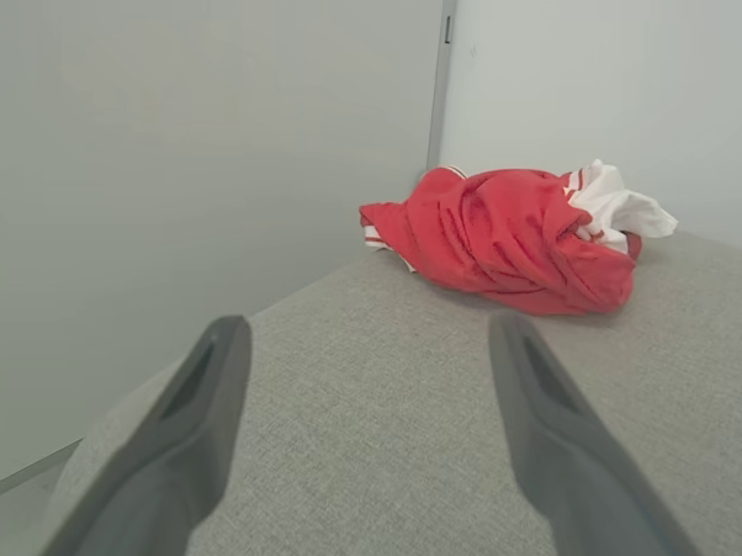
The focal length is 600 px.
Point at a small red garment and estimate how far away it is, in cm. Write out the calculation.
Pixel: (480, 231)
Opposite edges: (486, 296), (512, 171)
Size in pixels = sqrt((512 - 486)**2 + (296 - 171)**2) = 128 px
Physical size ~ 8.3 cm
Distance = focal length * physical size / size in pixels = 600 * 8.3 / 128 = 38.9 cm
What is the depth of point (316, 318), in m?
0.381
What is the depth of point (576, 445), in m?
0.077
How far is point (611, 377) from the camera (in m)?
0.327
